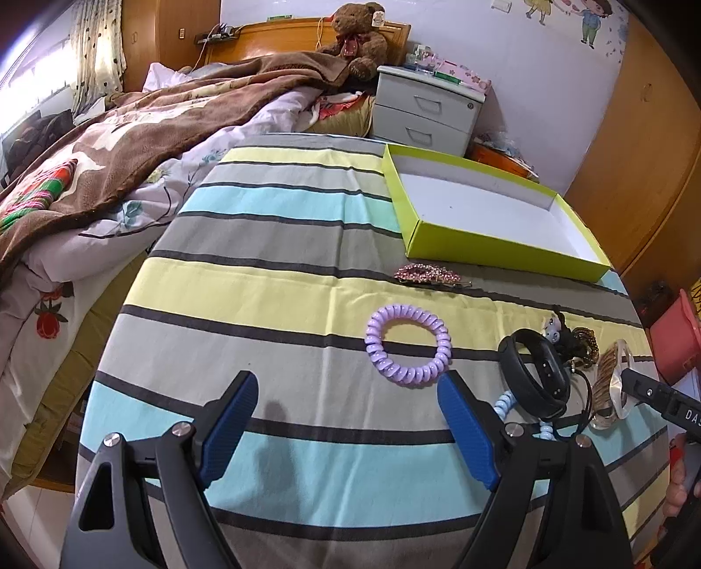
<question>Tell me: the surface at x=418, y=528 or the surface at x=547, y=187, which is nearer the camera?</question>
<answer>The surface at x=418, y=528.</answer>
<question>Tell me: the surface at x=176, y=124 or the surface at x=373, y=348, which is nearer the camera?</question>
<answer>The surface at x=373, y=348.</answer>
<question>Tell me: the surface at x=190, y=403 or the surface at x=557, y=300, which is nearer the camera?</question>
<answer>The surface at x=190, y=403.</answer>
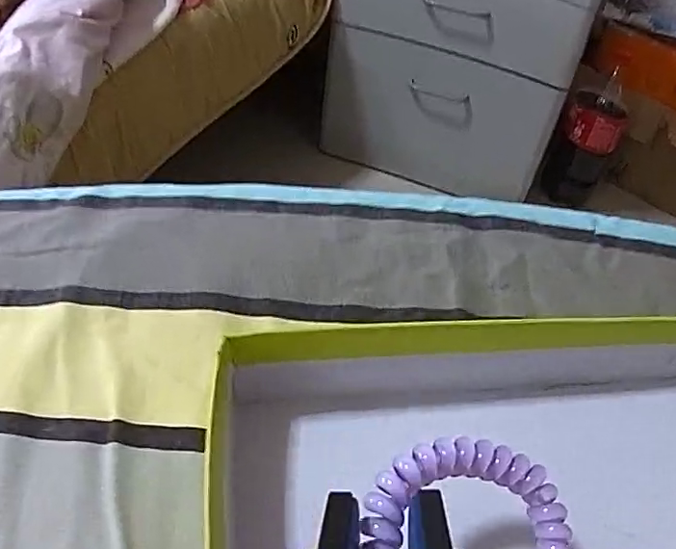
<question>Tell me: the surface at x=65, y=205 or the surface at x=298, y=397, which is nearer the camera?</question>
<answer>The surface at x=298, y=397.</answer>
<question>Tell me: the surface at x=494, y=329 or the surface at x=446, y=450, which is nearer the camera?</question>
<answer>The surface at x=446, y=450.</answer>
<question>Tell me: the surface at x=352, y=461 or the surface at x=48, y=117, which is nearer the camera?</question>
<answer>The surface at x=352, y=461.</answer>
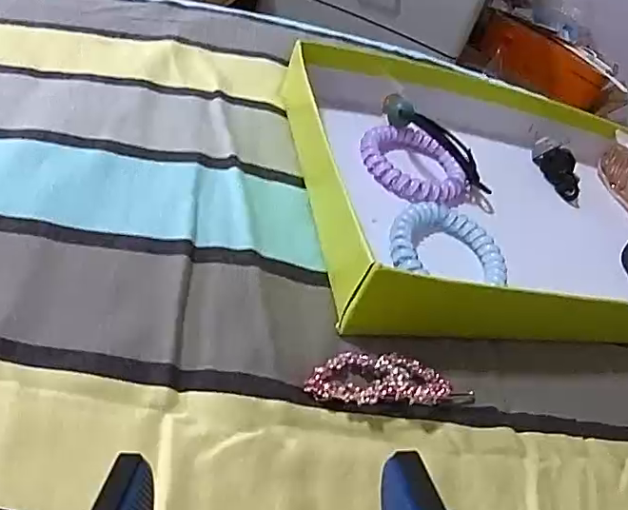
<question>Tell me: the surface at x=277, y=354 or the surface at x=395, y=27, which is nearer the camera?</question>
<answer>The surface at x=277, y=354.</answer>
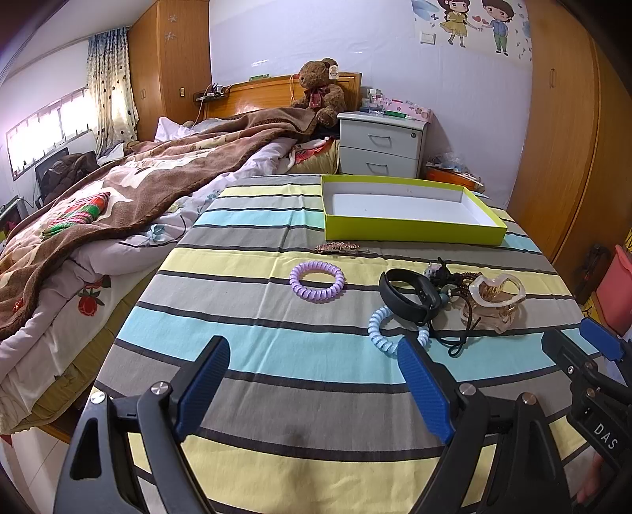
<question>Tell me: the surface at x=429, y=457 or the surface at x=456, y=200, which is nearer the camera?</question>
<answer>The surface at x=429, y=457.</answer>
